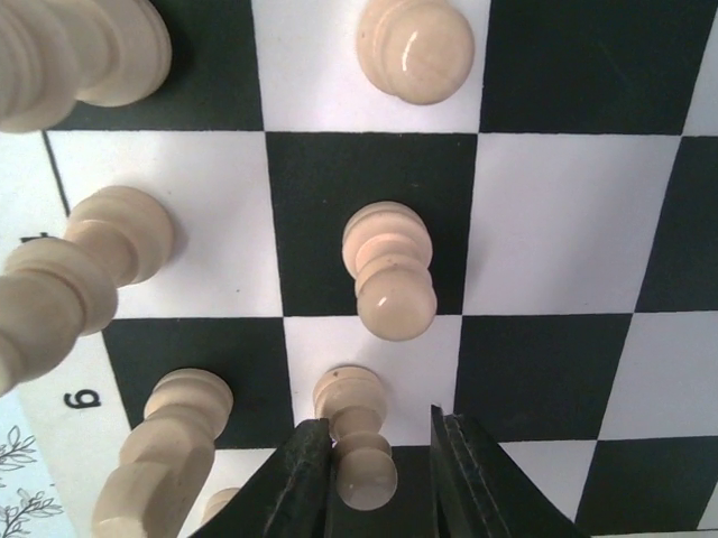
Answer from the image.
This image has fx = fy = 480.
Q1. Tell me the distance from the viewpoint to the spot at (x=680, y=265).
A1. 4 inches.

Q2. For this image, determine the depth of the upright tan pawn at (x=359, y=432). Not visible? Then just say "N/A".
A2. 4 inches.

